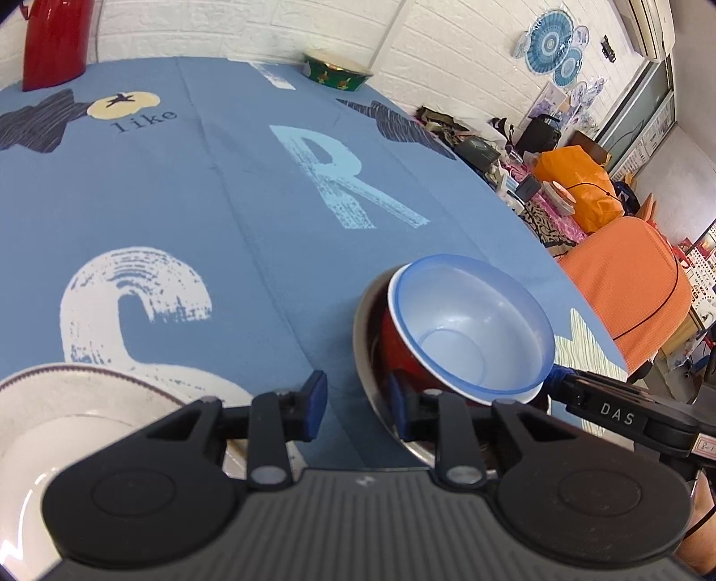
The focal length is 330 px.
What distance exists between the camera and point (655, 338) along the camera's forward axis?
632mm

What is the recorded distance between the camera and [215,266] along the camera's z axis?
214 mm

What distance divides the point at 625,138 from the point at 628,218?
2.05 m

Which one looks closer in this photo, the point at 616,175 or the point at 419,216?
the point at 419,216

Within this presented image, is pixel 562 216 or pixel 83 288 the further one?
pixel 562 216

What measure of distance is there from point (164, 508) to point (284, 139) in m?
0.40

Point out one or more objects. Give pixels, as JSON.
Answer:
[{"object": "plate", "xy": [67, 424]}, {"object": "jug", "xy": [53, 40]}]

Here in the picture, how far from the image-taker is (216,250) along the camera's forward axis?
0.730 ft

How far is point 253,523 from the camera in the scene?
45 millimetres

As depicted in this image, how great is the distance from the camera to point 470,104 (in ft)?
3.40

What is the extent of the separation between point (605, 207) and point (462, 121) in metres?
0.64

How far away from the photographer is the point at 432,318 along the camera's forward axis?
20.3 cm

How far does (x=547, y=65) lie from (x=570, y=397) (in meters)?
1.47

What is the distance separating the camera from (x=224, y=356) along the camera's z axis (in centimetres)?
17.8

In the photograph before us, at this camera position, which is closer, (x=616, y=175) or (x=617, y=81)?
(x=617, y=81)

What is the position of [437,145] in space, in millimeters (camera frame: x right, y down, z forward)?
(129, -289, 581)

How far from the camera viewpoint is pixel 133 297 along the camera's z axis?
171 millimetres

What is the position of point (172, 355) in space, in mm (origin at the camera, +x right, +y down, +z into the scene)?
(-112, 33, 164)
